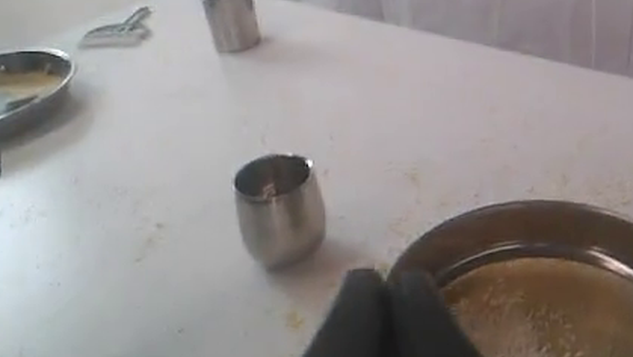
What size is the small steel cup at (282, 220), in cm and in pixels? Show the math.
Real size ~ 8.9 cm
Opposite edges: (266, 155), (293, 261)
Size in the image = sqrt((293 - 266)**2 + (261 - 155)**2) = 109 px
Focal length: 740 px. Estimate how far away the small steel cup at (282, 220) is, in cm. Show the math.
Distance from the camera = focal length * real size / size in the image = 740 * 8.9 / 109 = 60.4 cm
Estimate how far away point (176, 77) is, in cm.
96.3
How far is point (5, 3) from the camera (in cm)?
135.3
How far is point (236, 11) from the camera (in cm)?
99.5
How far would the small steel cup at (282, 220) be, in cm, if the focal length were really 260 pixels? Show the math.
Distance from the camera = focal length * real size / size in the image = 260 * 8.9 / 109 = 21.2 cm
